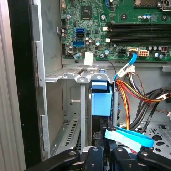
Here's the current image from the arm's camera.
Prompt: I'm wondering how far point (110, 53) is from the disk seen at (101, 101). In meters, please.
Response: 0.150 m

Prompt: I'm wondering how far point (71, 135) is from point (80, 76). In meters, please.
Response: 0.143 m

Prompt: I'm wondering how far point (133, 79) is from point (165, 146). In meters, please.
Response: 0.136 m

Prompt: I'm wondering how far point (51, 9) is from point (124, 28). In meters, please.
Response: 0.133 m

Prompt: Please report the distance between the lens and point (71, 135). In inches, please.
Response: 9.9 in

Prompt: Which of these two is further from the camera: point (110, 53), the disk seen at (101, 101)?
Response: point (110, 53)

